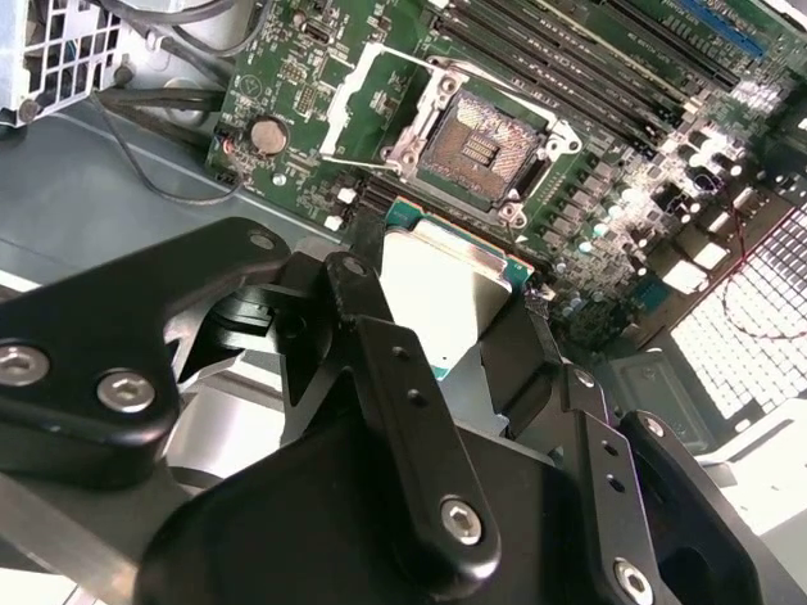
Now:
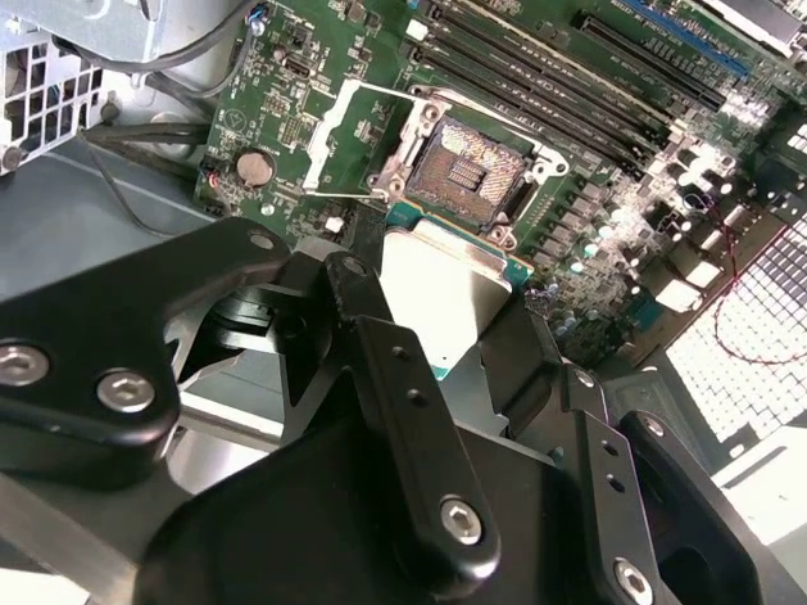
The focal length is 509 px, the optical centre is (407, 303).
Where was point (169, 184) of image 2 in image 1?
[181, 151]
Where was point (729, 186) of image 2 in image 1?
[739, 169]
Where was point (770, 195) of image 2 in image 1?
[778, 179]
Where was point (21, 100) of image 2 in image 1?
[39, 51]
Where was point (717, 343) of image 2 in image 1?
[723, 322]
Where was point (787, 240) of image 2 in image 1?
[795, 222]
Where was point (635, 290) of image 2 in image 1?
[642, 272]
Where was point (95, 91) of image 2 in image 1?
[110, 52]
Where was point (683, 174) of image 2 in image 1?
[694, 155]
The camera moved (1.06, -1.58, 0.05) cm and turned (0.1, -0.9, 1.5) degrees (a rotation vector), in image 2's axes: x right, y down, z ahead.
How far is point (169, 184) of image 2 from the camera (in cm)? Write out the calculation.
Same point in image 1: (181, 151)
Lens distortion: small
Corrected for the turn = (181, 151) rotated by (-0.1, 0.9, -1.5) degrees = (187, 159)
Shift in y = 159 - 184 = -25 px
Pixels from centre = 159 - 303 = -144 px
Depth = (focal length * move down - pixels from centre * move ahead) / shift = (509 * (-1.58) - (-144) * 0.05) / (-25) = (-804.22 - (-7.2)) / (-25) = -797.02 / (-25) = 31.9 cm
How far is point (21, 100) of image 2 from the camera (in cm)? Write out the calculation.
Same point in image 1: (39, 51)
Lens distortion: small
Corrected for the turn = (39, 51) rotated by (-0.1, 0.9, -1.5) degrees = (45, 64)
Shift in y = 64 - 100 = -36 px
Pixels from centre = 64 - 303 = -239 px
Depth = (focal length * move down - pixels from centre * move ahead) / shift = (509 * (-1.58) - (-239) * 0.05) / (-36) = (-804.22 - (-11.95)) / (-36) = -792.27 / (-36) = 22.0 cm
